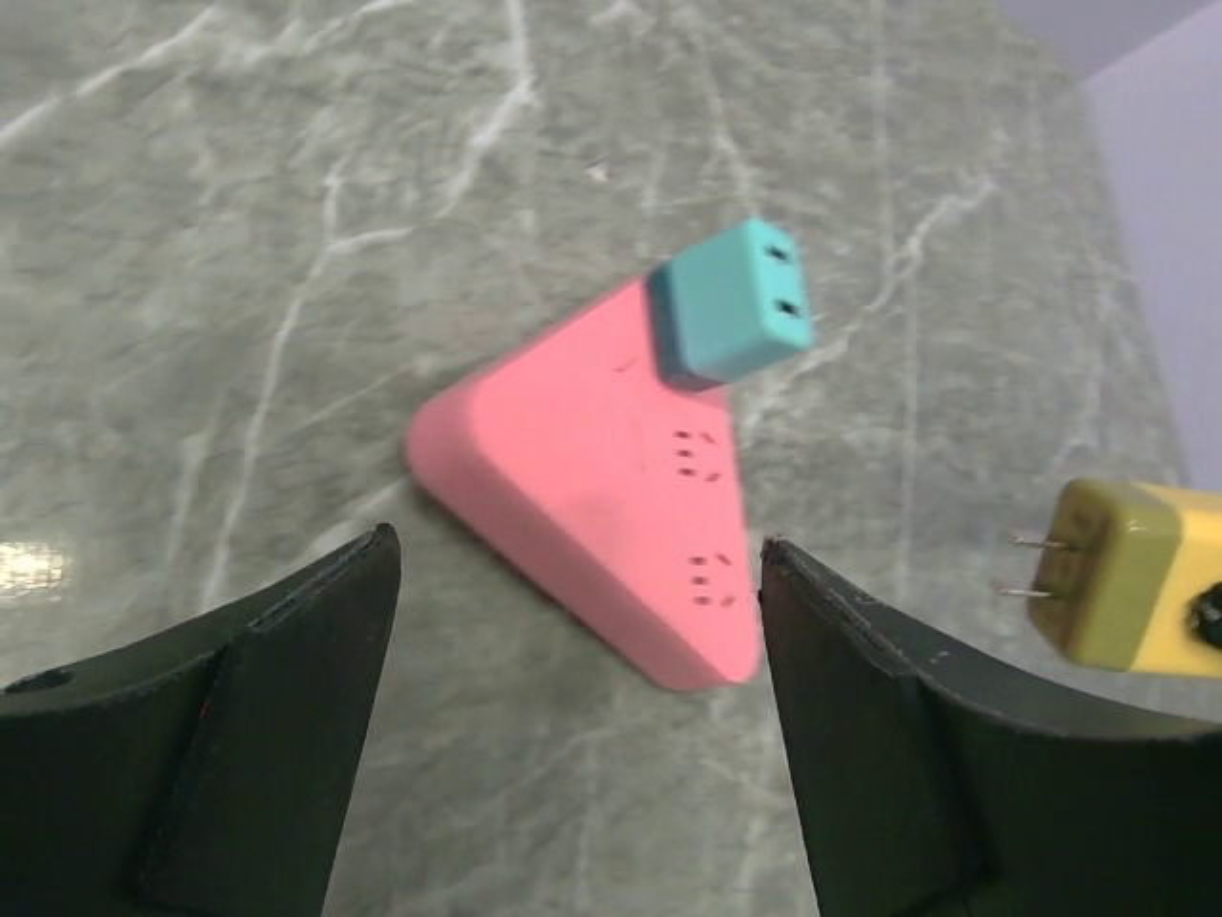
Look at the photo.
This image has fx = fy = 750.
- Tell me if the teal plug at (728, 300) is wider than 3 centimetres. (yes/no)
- yes
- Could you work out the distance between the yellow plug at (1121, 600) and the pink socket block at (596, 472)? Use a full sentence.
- The Euclidean distance from the yellow plug at (1121, 600) to the pink socket block at (596, 472) measures 13.0 centimetres.
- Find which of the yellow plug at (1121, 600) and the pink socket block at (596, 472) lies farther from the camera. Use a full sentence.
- Looking at the yellow plug at (1121, 600) and the pink socket block at (596, 472), the one further back is the pink socket block.
